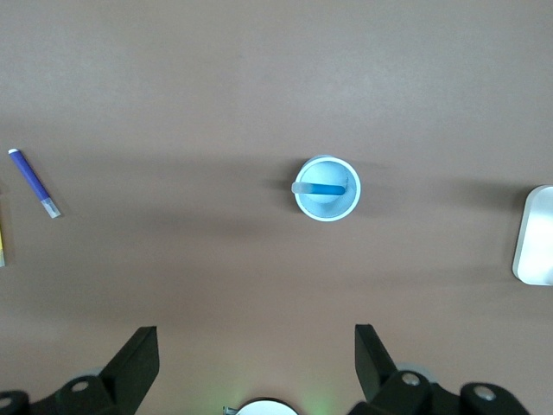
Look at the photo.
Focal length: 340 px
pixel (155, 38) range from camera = 51.3cm
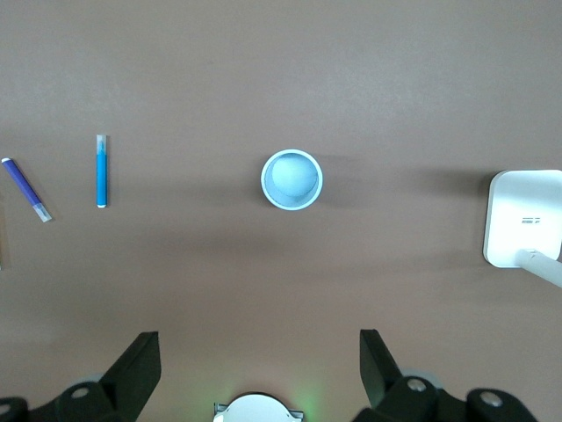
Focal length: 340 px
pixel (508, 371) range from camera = 64.5cm
